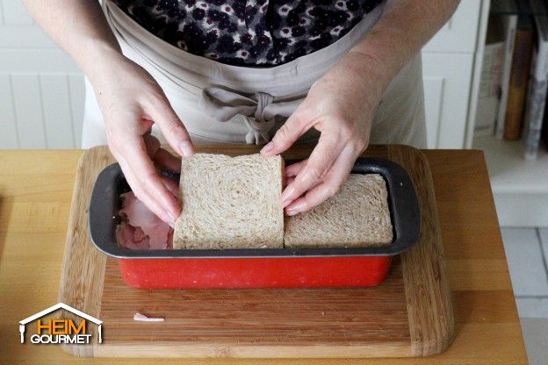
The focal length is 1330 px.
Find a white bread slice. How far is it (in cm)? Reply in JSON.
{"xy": [230, 203], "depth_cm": 123.3}
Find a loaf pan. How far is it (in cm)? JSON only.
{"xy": [257, 258], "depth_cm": 118.3}
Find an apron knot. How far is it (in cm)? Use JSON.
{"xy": [247, 110], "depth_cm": 136.1}
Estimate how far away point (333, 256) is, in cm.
118.1
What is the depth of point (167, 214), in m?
1.217
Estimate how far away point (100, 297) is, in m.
1.222
